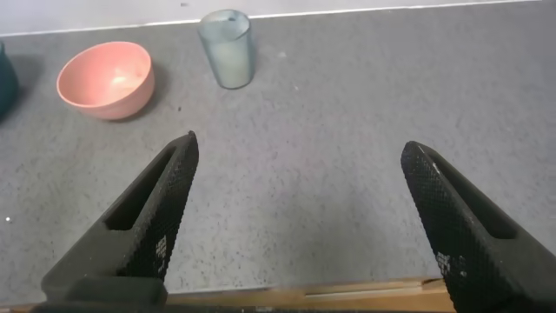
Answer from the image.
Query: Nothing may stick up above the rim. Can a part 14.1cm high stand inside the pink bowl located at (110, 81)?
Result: no
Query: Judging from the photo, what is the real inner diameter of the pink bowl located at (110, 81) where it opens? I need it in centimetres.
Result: 13.4
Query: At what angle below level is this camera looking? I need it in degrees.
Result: 59
